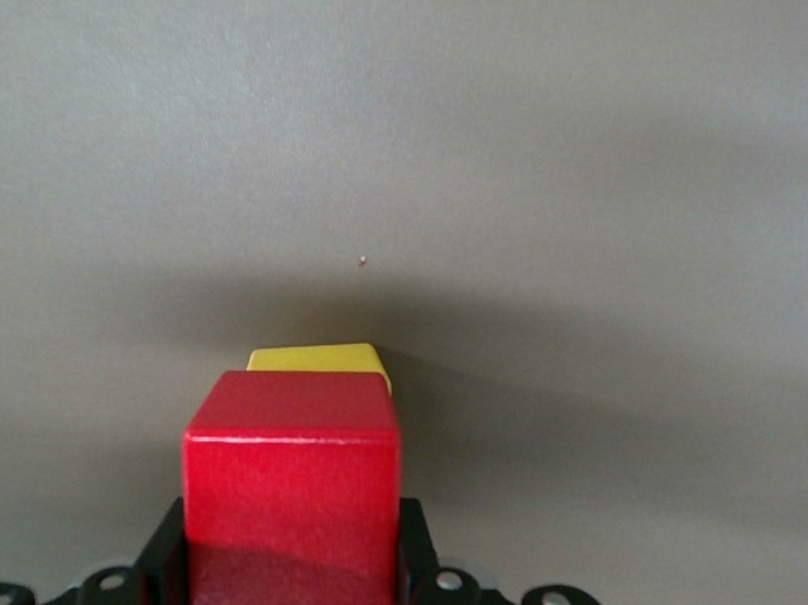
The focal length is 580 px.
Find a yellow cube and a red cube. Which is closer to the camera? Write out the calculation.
Yellow cube: pixel (343, 356), depth: about 22.4 cm
Red cube: pixel (292, 452), depth: about 13.4 cm
Compare the depths: 13.4 < 22.4
Closer: red cube
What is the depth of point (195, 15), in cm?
21.2
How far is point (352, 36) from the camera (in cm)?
21.7
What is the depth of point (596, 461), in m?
0.257
